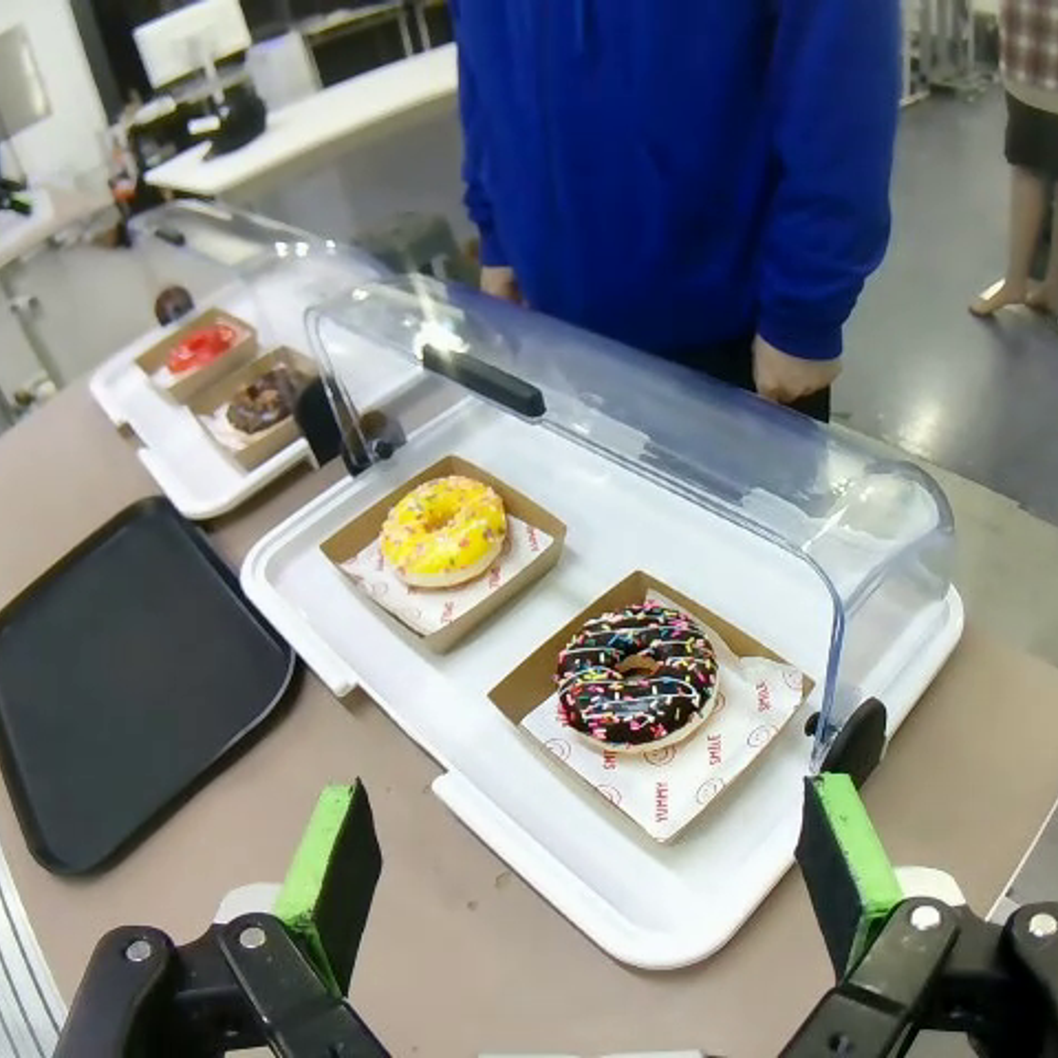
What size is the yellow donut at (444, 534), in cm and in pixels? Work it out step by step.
Physical span ≈ 9.1 cm
Edge pixels: (402, 576), (491, 487)
Span in the image = √((491 - 402)² + (576 - 487)²) = 126 px
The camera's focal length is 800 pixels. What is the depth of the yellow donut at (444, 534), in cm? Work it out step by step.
Distance = focal length × physical span / span in the image = 800 × 9.1 / 126 = 57.8 cm
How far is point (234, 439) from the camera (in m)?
0.706
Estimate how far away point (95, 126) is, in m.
3.420
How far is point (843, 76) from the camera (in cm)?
52.1
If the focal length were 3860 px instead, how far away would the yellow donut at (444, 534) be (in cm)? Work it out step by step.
Distance = focal length × physical span / span in the image = 3860 × 9.1 / 126 = 278.8 cm
